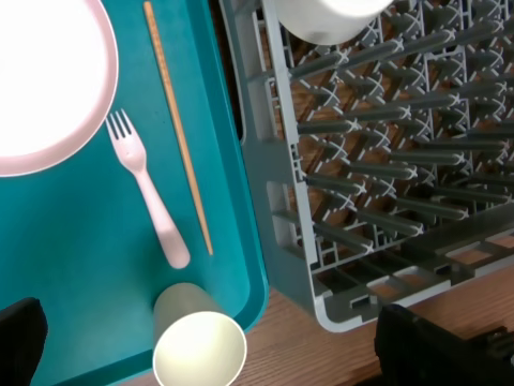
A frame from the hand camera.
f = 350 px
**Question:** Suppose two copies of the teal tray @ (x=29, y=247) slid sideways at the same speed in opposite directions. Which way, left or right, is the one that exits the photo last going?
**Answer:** Right.

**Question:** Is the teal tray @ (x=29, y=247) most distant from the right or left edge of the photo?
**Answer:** Right.

